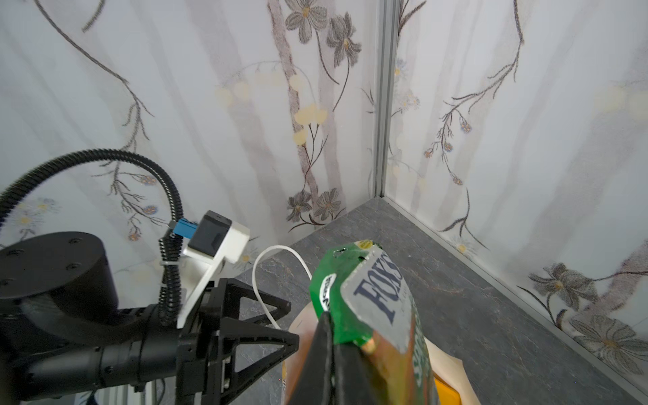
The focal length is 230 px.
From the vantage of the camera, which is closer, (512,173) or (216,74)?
(216,74)

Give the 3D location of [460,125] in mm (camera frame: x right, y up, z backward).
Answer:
(286, 144, -513)

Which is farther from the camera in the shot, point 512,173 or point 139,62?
point 512,173

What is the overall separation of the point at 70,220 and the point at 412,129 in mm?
743

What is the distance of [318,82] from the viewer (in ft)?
1.75

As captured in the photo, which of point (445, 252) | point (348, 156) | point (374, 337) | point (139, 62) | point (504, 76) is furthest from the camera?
point (348, 156)

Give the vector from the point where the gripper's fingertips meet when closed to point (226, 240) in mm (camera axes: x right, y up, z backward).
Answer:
(-93, 12, -108)

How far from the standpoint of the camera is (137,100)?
37.3 cm

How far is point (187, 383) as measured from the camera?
18.3 cm

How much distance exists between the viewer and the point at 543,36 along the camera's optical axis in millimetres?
353

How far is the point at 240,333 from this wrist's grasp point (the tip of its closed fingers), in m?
0.14

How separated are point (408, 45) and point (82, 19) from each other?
573 mm

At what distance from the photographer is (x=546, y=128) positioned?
1.289ft

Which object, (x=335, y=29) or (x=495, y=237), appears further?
(x=495, y=237)

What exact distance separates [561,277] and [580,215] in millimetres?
134

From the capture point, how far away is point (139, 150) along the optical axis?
0.41 meters

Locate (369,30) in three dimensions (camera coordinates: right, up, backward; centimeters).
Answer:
(8.6, 35.9, -53.6)

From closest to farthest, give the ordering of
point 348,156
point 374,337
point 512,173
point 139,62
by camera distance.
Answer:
1. point 374,337
2. point 139,62
3. point 512,173
4. point 348,156

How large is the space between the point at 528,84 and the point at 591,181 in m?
0.18

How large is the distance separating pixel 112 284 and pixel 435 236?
68.7cm

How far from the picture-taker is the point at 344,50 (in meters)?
0.53

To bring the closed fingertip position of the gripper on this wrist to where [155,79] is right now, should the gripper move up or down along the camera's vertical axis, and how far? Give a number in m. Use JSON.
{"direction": "up", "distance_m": 0.226}

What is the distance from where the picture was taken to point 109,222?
43.4 cm

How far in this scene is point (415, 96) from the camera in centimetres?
57.5

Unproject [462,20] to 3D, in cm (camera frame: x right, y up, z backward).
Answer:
(24.4, 30.6, -43.0)

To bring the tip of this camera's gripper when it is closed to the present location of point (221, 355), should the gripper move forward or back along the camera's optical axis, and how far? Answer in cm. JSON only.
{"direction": "forward", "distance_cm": 9.5}

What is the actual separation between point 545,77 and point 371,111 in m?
0.38
